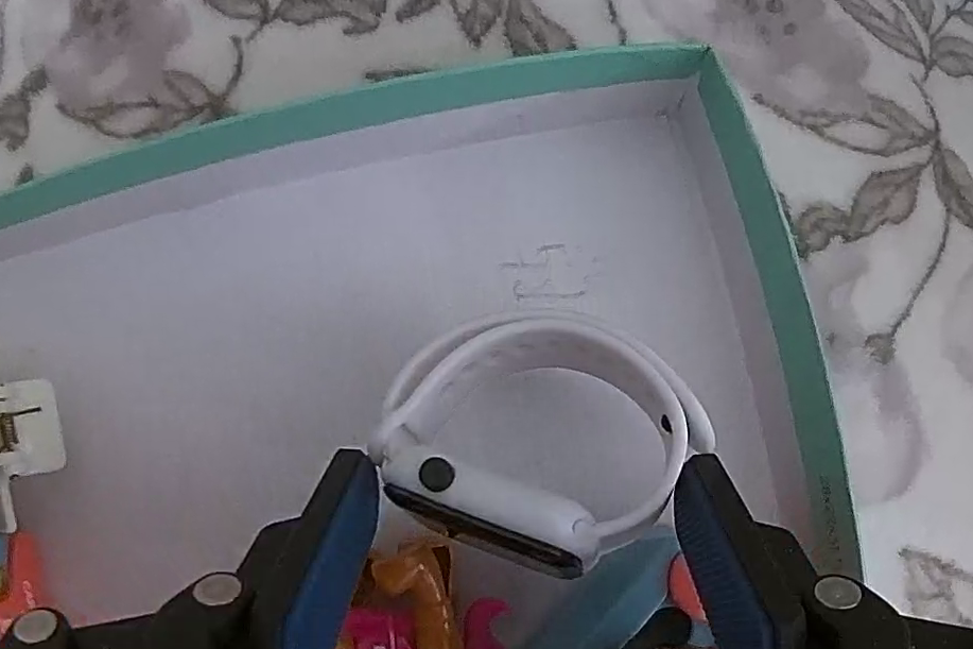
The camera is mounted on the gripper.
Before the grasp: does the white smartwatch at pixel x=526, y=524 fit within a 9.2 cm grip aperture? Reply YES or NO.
YES

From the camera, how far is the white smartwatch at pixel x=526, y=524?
~10.2 cm

